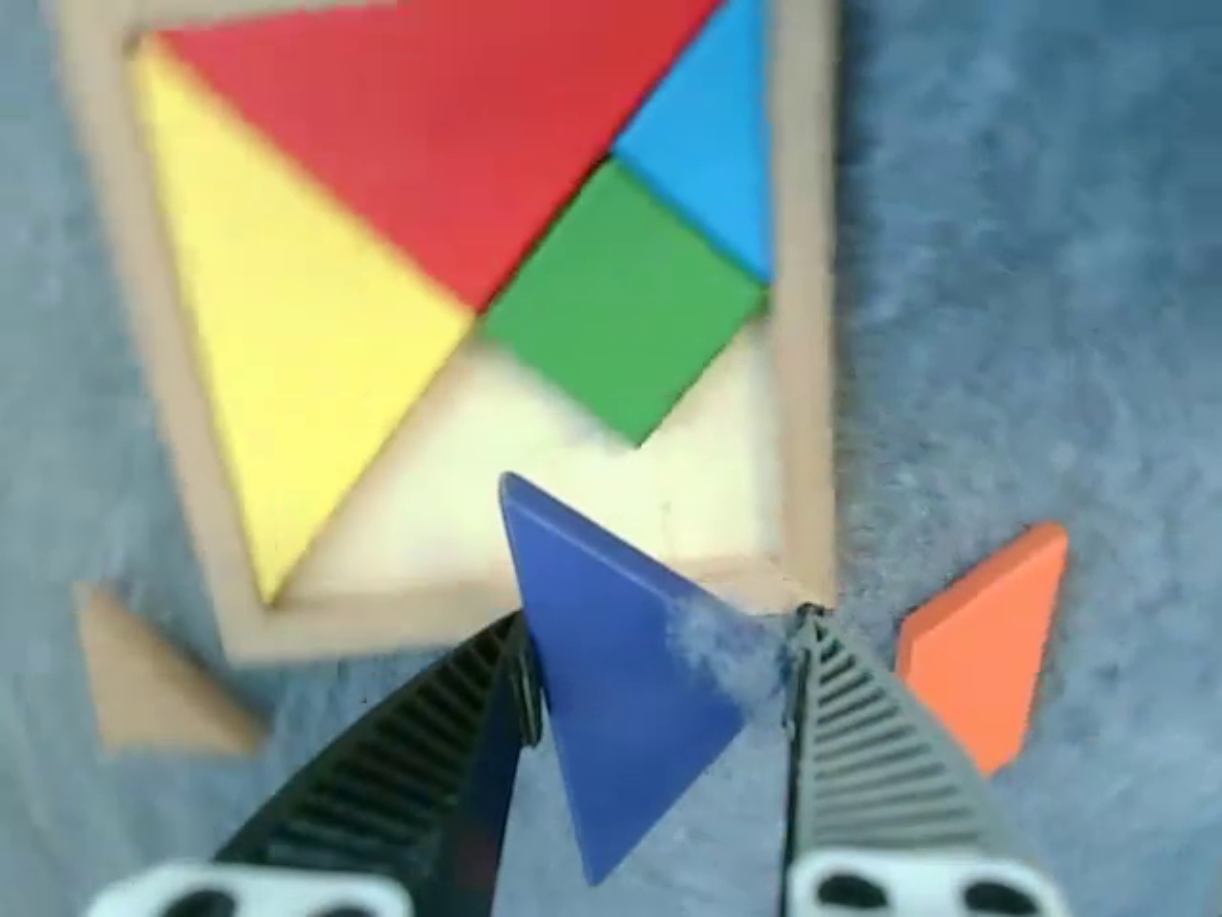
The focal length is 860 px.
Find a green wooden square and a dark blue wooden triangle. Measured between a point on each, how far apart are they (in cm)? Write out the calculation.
Green wooden square: pixel (621, 306), depth ~ 14.6 cm
Dark blue wooden triangle: pixel (617, 719), depth ~ 12.0 cm
Offset in the image plane ~ 6.2 cm
Depth offset = 14.6 - 12.0 = 2.6 cm
Total distance = sqrt(offset in the image plane**2 + depth offset**2) = sqrt(6.2**2 + 2.6**2) = 6.7 cm
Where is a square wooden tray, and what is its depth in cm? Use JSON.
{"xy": [804, 287], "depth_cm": 14.5}
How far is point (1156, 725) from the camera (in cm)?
18.4
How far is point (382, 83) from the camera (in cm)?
13.5
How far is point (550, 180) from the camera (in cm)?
13.8
